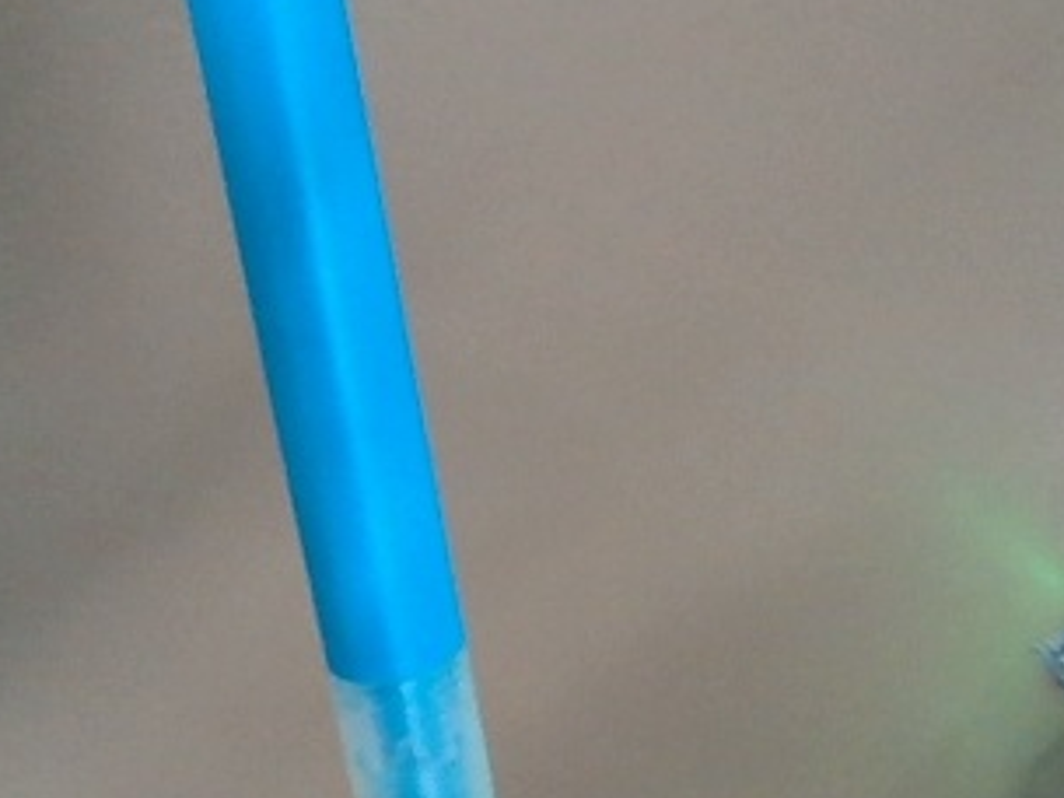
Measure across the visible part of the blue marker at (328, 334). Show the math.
Actual size ~ 1.5 cm
Edge pixels: (259, 349), (407, 319)
Apparent size = sqrt((407 - 259)**2 + (349 - 319)**2) = 151 px
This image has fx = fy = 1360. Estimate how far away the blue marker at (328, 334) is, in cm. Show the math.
Depth = focal length * actual size / apparent size = 1360 * 1.5 / 151 = 13.5 cm
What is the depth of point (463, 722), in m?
0.15
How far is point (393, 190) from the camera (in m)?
0.34
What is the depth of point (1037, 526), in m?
0.51
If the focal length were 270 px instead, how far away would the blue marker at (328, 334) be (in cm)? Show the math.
Depth = focal length * actual size / apparent size = 270 * 1.5 / 151 = 2.7 cm
